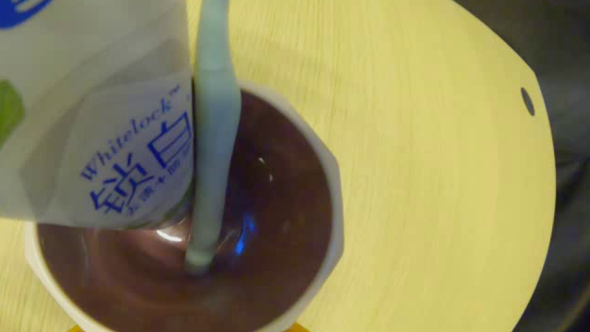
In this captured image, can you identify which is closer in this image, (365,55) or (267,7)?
(267,7)

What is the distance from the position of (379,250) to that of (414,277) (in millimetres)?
54

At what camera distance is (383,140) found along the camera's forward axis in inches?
8.28

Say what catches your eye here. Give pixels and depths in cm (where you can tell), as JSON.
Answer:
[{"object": "white cup", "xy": [326, 220]}, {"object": "pale green toothbrush", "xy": [217, 90]}, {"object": "table", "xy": [427, 136], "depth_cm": 23.6}]

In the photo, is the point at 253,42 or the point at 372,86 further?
the point at 372,86

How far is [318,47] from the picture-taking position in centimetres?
20.5

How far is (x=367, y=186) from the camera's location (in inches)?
7.71

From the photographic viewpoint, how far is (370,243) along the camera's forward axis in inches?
7.49

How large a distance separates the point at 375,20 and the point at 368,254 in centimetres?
22.9

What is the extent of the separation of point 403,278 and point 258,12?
0.247 m

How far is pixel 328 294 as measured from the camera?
0.172m

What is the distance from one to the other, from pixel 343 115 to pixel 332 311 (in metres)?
0.145

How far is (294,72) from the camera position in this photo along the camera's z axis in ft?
0.625

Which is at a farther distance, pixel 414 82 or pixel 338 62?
pixel 414 82

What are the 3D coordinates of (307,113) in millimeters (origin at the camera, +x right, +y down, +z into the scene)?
(9, -37, 187)

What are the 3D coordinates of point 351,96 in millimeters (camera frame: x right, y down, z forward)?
(43, -55, 206)

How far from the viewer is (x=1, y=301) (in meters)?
0.088

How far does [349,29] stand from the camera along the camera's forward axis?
227 mm
